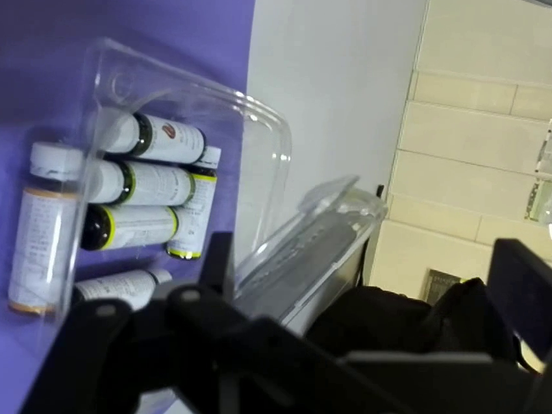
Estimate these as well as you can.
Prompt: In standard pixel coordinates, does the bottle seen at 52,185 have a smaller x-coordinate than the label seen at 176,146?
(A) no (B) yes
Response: (B) yes

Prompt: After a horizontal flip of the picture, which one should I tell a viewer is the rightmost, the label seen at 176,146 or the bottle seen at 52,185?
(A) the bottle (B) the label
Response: (A) the bottle

